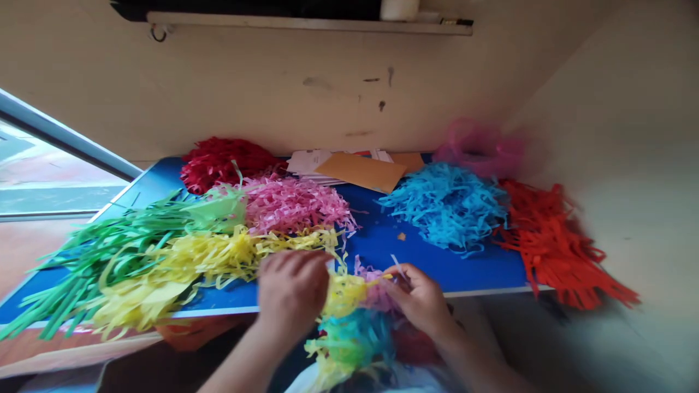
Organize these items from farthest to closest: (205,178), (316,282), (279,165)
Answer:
(279,165) > (205,178) > (316,282)

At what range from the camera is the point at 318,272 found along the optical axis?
21.8 cm

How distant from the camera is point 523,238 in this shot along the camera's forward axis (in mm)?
407

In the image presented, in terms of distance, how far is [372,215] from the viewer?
1.553 ft

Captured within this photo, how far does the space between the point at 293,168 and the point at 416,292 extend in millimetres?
523

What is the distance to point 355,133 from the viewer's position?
0.583m

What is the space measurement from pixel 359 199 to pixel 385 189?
0.085 meters

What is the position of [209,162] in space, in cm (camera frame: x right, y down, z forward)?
(-38.9, -12.1, 46.4)

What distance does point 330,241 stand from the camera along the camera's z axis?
16.50 inches

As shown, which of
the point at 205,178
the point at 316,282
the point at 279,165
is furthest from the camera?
the point at 279,165

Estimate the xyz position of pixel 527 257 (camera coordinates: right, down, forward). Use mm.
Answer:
(399, 185, 395)

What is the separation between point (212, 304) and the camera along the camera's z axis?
1.068 feet

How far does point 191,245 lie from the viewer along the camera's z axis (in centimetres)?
33.8

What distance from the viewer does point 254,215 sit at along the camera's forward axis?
16.52 inches

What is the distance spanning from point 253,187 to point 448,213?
0.489m

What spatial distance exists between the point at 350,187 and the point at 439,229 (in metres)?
0.288

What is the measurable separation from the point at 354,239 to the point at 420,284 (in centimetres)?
20.8

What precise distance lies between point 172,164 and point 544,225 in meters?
1.097

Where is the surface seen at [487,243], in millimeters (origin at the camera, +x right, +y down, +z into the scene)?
(318, 150, 409)

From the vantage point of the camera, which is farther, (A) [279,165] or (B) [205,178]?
(A) [279,165]

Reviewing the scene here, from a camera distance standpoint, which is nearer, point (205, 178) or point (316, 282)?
point (316, 282)

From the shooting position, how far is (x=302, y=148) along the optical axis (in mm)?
647
